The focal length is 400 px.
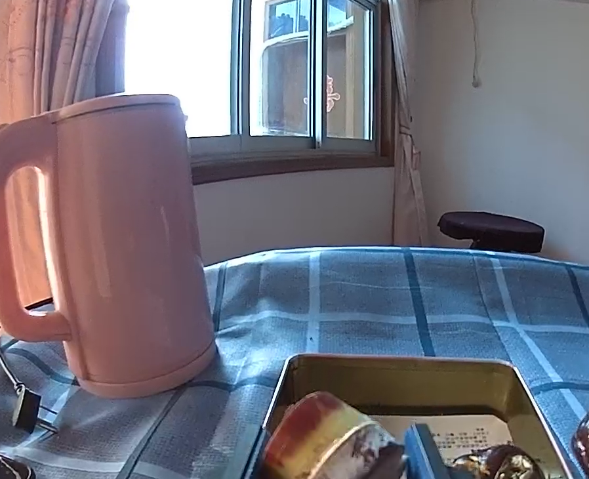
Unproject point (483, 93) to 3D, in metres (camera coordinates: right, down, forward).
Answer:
(1.153, -1.001, 2.267)

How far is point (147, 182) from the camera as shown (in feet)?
0.94

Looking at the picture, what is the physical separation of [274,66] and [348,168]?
0.66 m

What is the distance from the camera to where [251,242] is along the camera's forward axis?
1492 millimetres

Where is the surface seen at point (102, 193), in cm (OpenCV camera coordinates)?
(-13.7, -3.9, 26.6)

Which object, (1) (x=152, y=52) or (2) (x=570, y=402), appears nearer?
(2) (x=570, y=402)

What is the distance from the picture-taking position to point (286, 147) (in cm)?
171.8

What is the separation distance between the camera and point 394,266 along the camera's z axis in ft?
1.40

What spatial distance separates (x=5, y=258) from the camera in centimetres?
22.9

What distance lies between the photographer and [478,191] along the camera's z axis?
7.860 feet

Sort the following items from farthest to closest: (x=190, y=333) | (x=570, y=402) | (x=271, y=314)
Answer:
(x=271, y=314), (x=190, y=333), (x=570, y=402)

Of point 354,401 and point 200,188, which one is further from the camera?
point 200,188

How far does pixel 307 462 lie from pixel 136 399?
0.785ft

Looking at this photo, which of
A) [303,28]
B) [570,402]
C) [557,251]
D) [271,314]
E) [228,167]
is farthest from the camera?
[557,251]

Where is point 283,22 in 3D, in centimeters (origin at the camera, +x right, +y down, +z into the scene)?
(-7.2, -100.1, 164.3)

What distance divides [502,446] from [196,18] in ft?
4.93

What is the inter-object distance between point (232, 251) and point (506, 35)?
85.69 inches

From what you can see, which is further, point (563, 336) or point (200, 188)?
point (200, 188)

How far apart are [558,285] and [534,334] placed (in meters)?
0.09

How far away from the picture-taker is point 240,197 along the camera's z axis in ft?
4.68

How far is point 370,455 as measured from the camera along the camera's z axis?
0.09 metres

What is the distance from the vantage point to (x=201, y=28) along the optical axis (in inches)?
50.62

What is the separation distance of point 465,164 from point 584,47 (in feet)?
3.85
